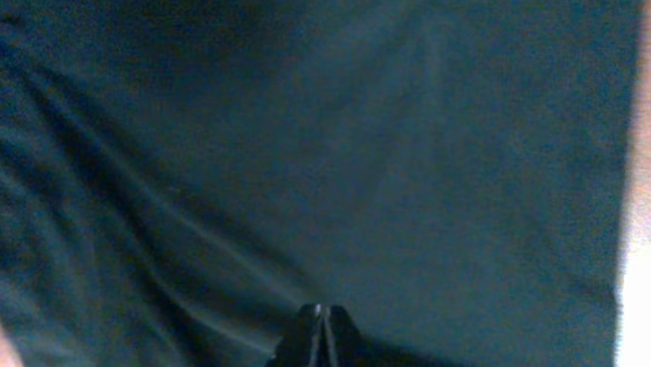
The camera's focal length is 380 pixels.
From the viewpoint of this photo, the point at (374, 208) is twenty-five centimetres away.
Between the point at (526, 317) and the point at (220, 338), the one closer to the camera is the point at (526, 317).
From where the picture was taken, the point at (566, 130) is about twenty-one centimetres away.
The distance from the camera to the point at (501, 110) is twenty-two centimetres.
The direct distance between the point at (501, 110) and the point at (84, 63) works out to thirty-three centimetres.
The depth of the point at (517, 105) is twenty-one centimetres.
